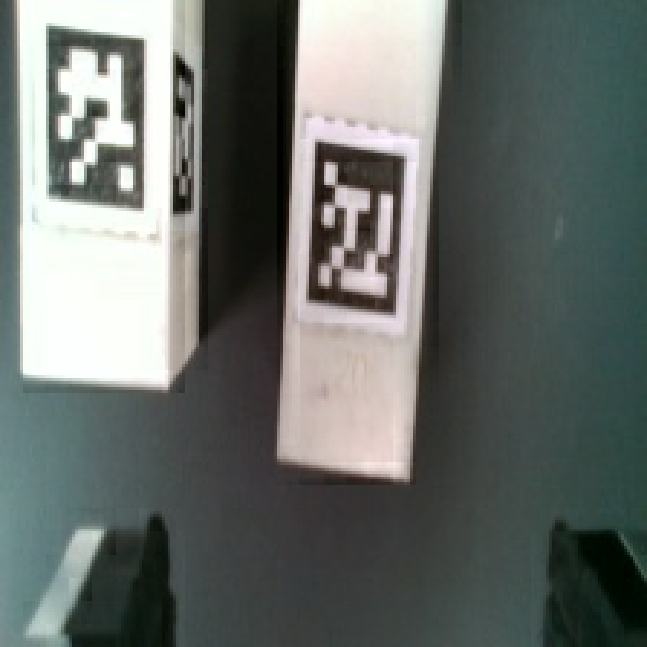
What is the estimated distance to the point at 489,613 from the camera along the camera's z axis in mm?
139

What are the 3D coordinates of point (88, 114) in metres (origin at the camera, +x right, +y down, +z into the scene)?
(-0.047, -0.022, 0.089)

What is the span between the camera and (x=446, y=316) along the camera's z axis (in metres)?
0.131

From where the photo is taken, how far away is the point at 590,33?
12.7 centimetres

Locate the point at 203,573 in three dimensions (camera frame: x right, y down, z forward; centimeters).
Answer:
(-3.6, 4.1, 13.2)

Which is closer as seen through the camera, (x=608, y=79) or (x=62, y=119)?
(x=62, y=119)

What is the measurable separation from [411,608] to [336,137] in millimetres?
86

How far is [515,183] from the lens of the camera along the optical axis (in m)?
0.129

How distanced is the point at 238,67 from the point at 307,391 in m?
0.054

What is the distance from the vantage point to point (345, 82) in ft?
0.304

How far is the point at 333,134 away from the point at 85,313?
0.054 meters

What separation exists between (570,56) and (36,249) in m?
0.134

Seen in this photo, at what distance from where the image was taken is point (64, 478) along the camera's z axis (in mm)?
127

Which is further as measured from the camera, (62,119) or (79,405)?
(79,405)

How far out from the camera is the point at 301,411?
0.320ft

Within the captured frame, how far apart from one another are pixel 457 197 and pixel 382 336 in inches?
1.76

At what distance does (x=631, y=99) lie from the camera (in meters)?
0.129

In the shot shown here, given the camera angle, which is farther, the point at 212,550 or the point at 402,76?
the point at 212,550

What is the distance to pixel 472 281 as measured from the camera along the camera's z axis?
131 mm

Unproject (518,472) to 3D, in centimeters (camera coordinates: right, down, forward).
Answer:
(5.7, 2.6, 13.6)

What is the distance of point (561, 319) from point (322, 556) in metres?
0.080
